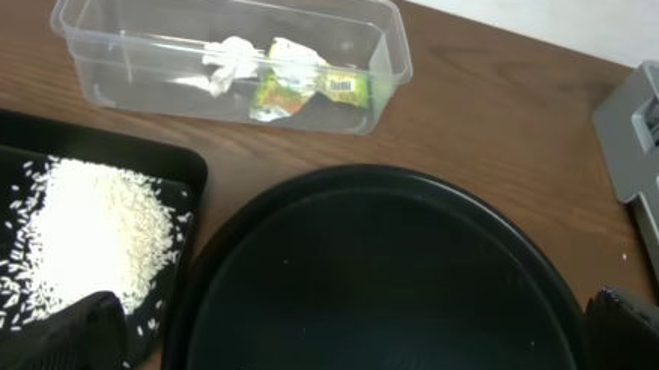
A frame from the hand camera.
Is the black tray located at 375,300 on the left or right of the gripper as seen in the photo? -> Right, I think.
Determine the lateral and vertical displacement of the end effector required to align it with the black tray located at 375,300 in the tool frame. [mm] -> Move the gripper 15 mm to the right and 235 mm down.
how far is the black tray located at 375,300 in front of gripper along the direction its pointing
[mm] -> Looks like 247 mm.
